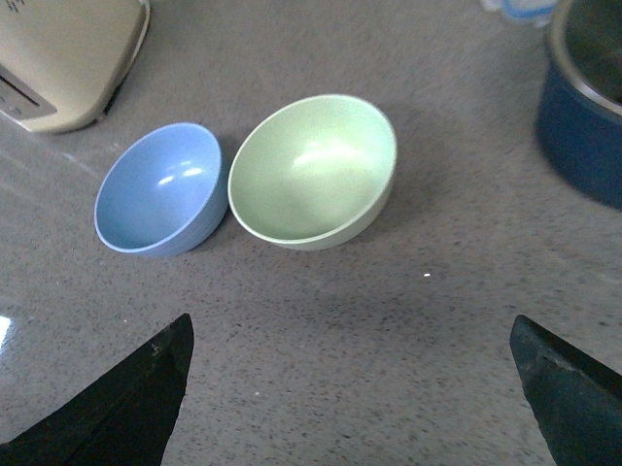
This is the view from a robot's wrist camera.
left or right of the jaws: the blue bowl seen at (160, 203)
Left.

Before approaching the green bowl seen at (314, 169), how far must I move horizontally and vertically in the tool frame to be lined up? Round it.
Left 1 cm / down 5 cm.

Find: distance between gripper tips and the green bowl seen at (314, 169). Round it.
25 cm.

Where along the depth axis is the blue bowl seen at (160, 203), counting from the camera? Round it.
38 cm.

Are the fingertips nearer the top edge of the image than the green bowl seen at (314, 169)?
No.

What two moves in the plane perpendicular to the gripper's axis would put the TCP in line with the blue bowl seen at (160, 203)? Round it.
Left 16 cm / down 9 cm.

